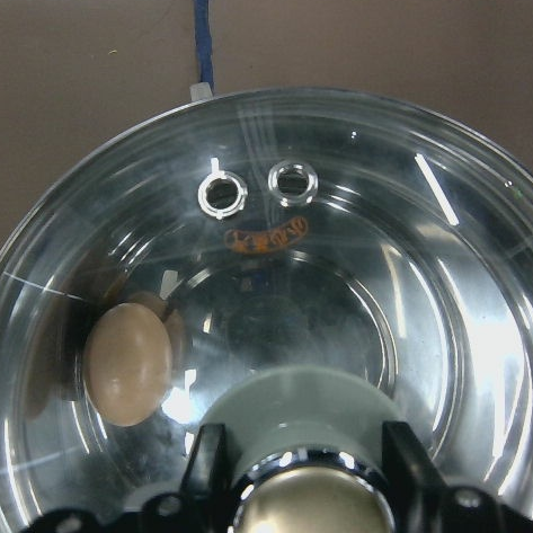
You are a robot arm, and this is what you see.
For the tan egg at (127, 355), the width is 3.9 cm.
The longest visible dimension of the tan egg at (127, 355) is 5.7 cm.
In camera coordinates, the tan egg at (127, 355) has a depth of 24.1 cm.
